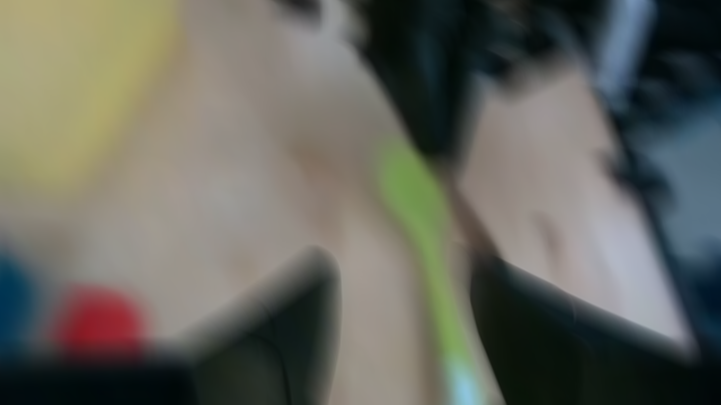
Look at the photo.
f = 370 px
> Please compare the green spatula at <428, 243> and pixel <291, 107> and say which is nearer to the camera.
The green spatula at <428, 243>
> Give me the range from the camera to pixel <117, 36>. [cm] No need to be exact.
20 cm
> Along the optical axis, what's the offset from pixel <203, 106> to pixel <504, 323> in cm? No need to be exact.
-17 cm
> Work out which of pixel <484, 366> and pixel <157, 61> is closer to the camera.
Pixel <484, 366>
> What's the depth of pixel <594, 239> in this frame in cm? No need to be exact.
26 cm
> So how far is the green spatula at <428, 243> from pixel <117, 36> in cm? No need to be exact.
21 cm
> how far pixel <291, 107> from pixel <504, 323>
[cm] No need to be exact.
22 cm
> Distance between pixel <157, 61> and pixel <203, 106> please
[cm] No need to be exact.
5 cm
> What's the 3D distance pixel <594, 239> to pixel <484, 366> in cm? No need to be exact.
13 cm
